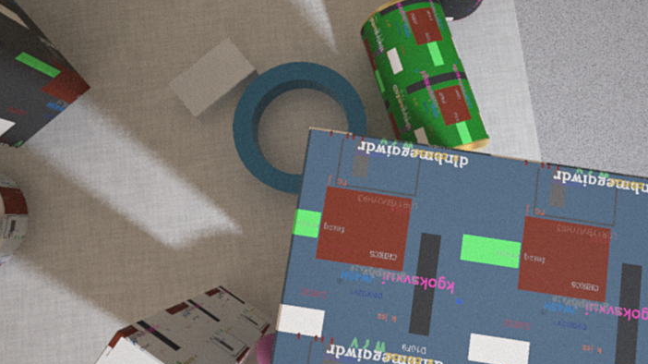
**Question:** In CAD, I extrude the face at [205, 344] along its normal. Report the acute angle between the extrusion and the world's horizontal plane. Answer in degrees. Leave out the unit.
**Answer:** 0

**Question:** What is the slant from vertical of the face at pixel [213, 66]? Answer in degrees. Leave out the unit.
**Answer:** 90

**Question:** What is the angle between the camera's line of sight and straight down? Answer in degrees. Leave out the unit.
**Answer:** 7

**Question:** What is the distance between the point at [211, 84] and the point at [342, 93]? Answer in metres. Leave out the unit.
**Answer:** 0.105

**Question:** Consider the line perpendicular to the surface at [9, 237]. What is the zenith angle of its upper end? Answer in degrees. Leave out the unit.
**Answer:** 90

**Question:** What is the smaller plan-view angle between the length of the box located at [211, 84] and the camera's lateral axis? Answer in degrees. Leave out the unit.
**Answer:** 40

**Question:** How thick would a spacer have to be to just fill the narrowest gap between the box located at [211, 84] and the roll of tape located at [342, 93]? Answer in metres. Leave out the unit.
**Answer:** 0.008

